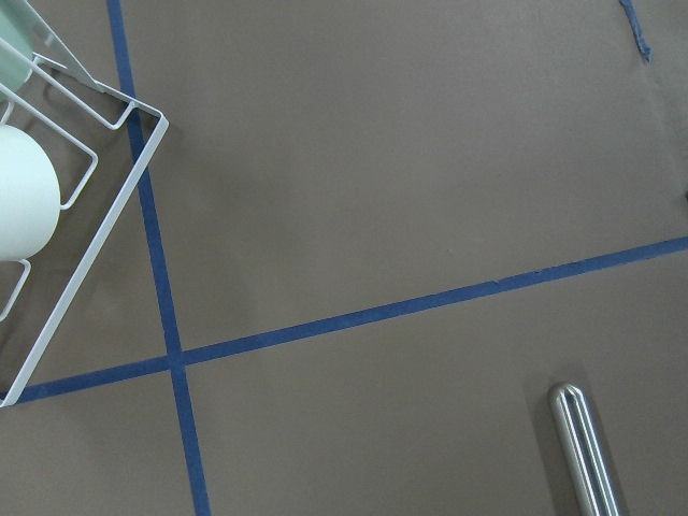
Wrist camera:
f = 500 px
I'm trying to figure out how much farther back the surface at <449, 29> is than the surface at <163, 446>. Any idea? (Unit: millimeters) Just the number.
57
Compute the norm of the vector from the surface at <163, 446> to the steel tube at <586, 452>. (Unit: millimeters) Just the number.
287
Depth to the steel tube at <586, 452>, please. (Unit: millimeters) Just the number.
342
